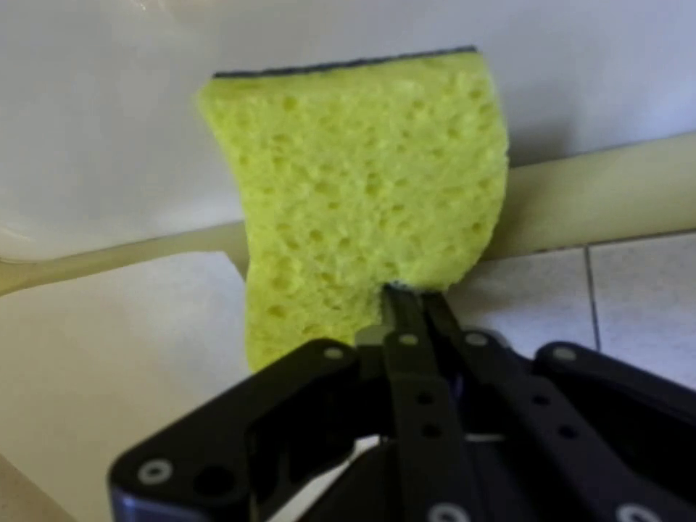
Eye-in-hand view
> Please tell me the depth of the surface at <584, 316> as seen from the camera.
About 17.3 centimeters from the camera.
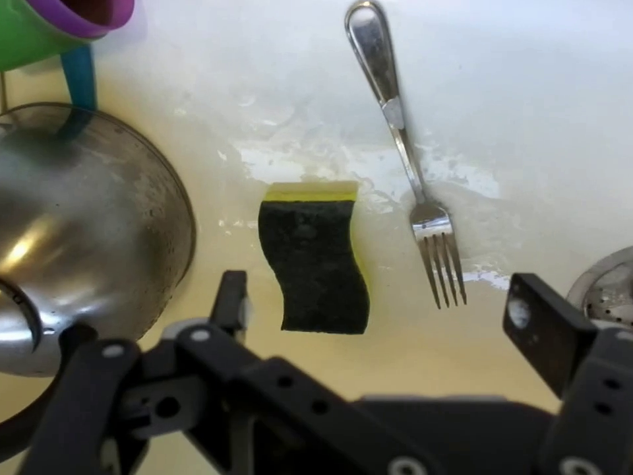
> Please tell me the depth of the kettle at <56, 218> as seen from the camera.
About 27.9 centimeters from the camera.
